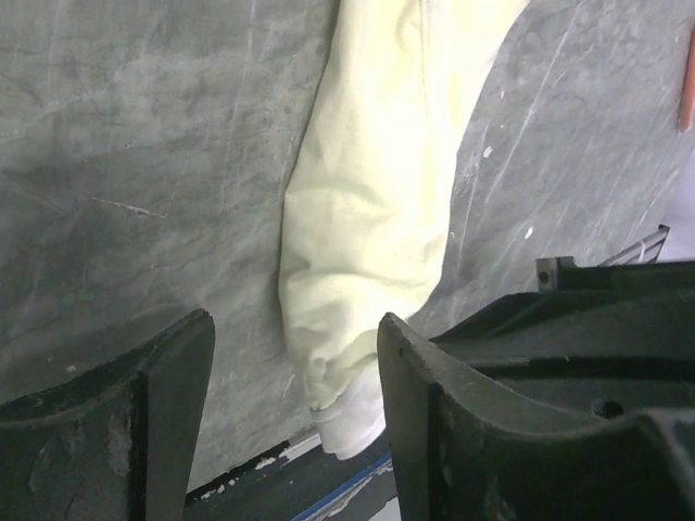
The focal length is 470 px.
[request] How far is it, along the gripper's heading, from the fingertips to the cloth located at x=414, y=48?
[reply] Roughly 7.7 centimeters.
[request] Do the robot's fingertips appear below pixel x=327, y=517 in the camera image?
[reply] No.
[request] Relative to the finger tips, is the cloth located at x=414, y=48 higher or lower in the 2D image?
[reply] The cloth located at x=414, y=48 is higher in the 2D image.
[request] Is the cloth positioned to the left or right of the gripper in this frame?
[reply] Hmm, right.
